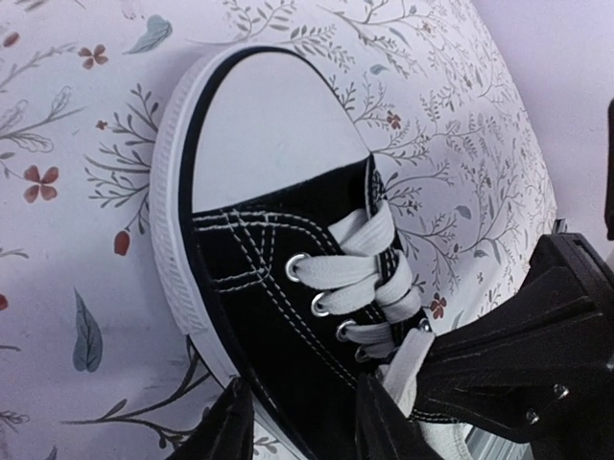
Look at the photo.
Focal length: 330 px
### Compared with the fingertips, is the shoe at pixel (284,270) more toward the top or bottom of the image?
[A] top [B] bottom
[A] top

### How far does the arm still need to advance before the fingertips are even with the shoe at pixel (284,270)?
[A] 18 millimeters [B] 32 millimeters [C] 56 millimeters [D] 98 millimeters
[A] 18 millimeters

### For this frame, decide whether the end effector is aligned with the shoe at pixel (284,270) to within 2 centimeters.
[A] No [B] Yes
[A] No

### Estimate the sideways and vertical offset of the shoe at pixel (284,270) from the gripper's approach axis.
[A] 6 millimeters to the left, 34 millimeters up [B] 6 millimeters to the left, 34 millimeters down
[A] 6 millimeters to the left, 34 millimeters up

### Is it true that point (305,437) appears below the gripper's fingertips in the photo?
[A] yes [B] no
[A] yes

